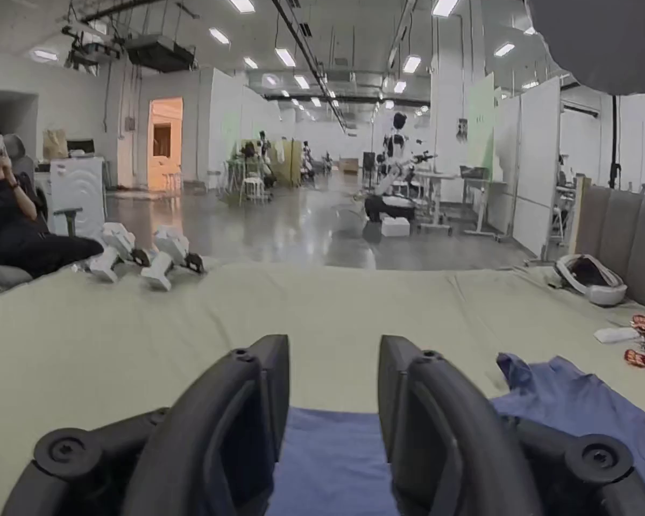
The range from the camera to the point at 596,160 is 6.24 meters.
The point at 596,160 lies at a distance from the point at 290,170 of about 8.90 meters.
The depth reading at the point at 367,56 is 6.76 meters.
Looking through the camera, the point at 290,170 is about 7.05 meters away.
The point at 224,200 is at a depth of 5.61 meters.
